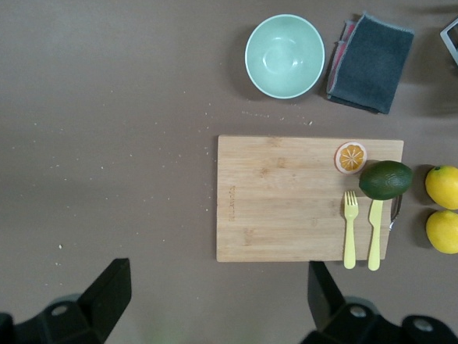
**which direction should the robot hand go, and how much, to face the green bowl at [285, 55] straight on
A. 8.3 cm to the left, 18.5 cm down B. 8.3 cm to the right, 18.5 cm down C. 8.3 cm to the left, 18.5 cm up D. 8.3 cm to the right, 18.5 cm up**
D.

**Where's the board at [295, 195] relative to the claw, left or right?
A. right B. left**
A.

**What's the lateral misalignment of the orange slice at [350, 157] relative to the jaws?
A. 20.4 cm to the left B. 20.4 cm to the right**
B.

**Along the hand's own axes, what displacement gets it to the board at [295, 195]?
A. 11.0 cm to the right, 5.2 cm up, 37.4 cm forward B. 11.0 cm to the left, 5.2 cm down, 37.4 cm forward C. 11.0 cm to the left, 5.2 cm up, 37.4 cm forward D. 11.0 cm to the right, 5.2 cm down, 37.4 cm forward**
D.

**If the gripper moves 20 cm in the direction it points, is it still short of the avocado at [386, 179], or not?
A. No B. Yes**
B.

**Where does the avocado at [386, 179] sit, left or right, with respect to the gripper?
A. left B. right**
B.

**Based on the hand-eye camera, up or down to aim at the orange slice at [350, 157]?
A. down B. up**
B.

